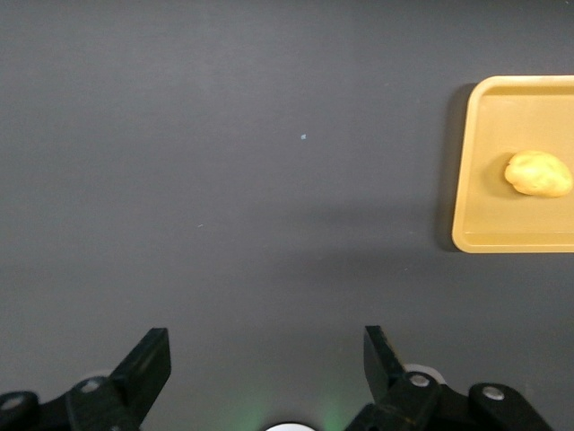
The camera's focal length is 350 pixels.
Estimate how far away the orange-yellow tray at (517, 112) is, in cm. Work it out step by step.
True size ≈ 26.4 cm
Edges: (513, 76), (513, 251)
Apparent size = 251 - 76 = 175 px
Depth = focal length · true size / apparent size = 350 · 26.4 / 175 = 52.8 cm
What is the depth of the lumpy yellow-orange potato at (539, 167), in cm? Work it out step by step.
True size ≈ 6.4 cm
Edges: (536, 195), (542, 152)
Apparent size = √((542 - 536)² + (195 - 152)²) = 43 px
Depth = focal length · true size / apparent size = 350 · 6.4 / 43 = 52.1 cm
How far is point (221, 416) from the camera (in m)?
0.669
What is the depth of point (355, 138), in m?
0.530
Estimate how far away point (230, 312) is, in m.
0.609
